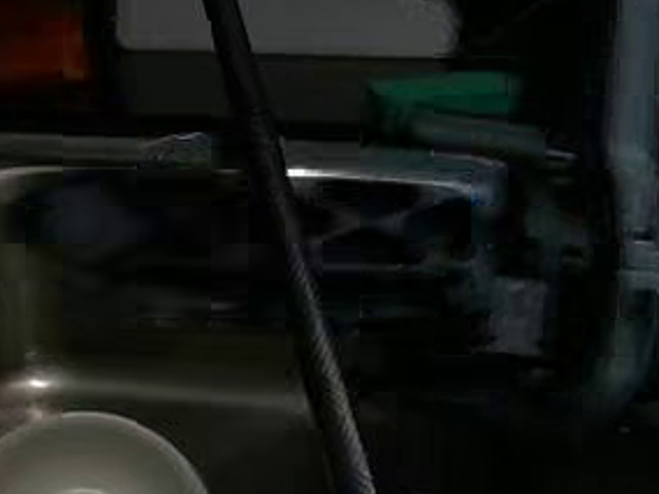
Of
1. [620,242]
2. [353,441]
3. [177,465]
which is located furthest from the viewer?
[177,465]

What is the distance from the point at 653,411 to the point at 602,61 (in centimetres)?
7.1

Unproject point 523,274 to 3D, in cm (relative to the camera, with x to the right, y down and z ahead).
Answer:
(3.7, 0.6, 18.4)

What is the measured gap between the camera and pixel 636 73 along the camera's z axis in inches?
7.20

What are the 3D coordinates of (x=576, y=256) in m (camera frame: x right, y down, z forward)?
(0.047, 0.002, 0.182)

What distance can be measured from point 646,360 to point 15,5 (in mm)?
673

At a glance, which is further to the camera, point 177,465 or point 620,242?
point 177,465

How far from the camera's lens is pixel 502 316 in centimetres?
18.5

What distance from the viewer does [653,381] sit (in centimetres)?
18.7

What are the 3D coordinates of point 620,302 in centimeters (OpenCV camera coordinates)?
(5.5, 1.1, 18.0)

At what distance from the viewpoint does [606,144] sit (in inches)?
7.16

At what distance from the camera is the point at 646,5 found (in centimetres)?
18.2

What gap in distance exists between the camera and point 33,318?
26.99 inches

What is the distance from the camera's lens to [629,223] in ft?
0.588

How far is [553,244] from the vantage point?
183mm

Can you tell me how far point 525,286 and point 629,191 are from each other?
26 mm

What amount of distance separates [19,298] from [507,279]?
558 mm

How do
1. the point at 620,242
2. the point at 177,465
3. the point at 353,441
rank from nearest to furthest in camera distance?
the point at 353,441 < the point at 620,242 < the point at 177,465

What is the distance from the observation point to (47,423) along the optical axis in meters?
0.561

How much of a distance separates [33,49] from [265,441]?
14.27 inches

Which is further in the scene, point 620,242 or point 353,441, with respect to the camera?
point 620,242

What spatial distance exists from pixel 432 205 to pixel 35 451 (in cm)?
44.9
